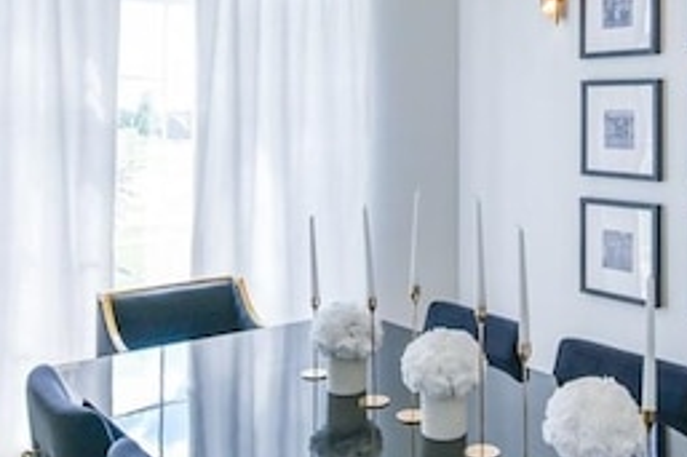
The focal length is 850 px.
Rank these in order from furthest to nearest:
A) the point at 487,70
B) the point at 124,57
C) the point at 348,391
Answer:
the point at 487,70 > the point at 124,57 > the point at 348,391

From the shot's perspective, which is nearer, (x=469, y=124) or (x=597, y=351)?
(x=597, y=351)

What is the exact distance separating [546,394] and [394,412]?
0.39 meters

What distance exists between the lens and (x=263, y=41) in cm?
363

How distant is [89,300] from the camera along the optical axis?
133 inches

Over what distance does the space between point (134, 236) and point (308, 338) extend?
114 centimetres

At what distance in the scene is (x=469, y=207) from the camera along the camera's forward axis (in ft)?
14.3

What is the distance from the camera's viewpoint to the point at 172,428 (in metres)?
2.01

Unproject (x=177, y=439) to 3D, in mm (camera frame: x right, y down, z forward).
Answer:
(-337, 436, 1950)

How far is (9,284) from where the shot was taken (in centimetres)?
322

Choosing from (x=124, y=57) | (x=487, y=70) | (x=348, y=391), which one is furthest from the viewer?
(x=487, y=70)

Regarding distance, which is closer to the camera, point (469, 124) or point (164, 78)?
point (164, 78)

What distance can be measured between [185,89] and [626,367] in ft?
7.15

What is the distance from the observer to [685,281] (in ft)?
10.5

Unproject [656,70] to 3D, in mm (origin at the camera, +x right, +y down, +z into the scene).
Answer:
(1260, -629, 3227)

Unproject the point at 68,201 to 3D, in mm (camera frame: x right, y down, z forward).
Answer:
(-978, -114, 3270)

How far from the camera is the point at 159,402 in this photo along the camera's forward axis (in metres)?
2.19

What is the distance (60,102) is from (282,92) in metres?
0.90

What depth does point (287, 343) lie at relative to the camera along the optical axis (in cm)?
268

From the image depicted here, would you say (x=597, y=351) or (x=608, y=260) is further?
(x=608, y=260)

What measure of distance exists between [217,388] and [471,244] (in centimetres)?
232

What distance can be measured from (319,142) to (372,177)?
356mm

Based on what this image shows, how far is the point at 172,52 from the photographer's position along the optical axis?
3544mm
